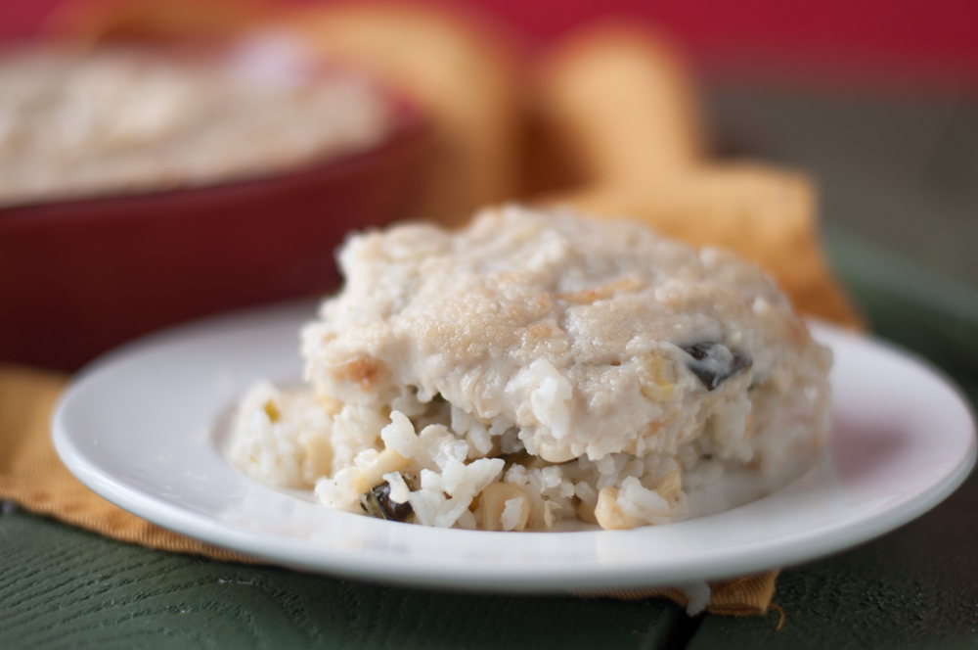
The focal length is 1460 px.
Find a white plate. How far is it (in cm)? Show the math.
Location: (217, 503)
Edges: (60, 448), (950, 489)
Apparent size = sqrt((950 - 60)^2 + (489 - 448)^2) = 891 px
Physical size: about 17.7 cm
Depth = focal length * physical size / apparent size = 1460 * 17.7 / 891 = 29.0 cm
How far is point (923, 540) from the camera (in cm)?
31.4
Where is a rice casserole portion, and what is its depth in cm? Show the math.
Location: (539, 378)
Edges: (245, 397), (827, 358)
Apparent size = sqrt((827 - 245)^2 + (397 - 358)^2) = 583 px
Physical size: about 11.8 cm
Depth = focal length * physical size / apparent size = 1460 * 11.8 / 583 = 29.6 cm
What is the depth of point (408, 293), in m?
0.312
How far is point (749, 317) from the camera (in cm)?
30.6
